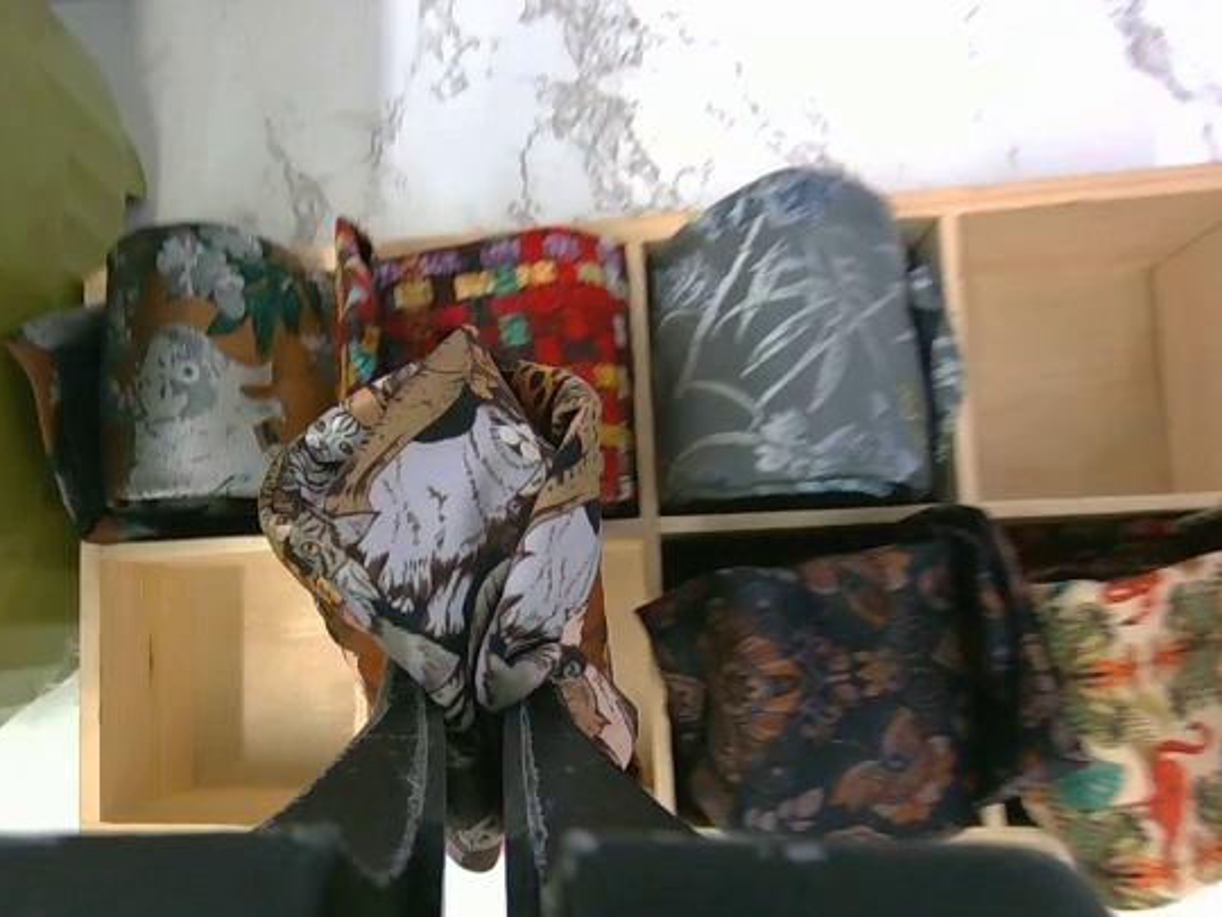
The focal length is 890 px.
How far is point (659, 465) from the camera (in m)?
0.216
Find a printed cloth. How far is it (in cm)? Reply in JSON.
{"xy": [1134, 644], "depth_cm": 16.9}
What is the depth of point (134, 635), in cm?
25.6
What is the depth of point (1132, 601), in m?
0.168
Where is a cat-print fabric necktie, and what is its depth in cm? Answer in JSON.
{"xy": [435, 508], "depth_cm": 11.6}
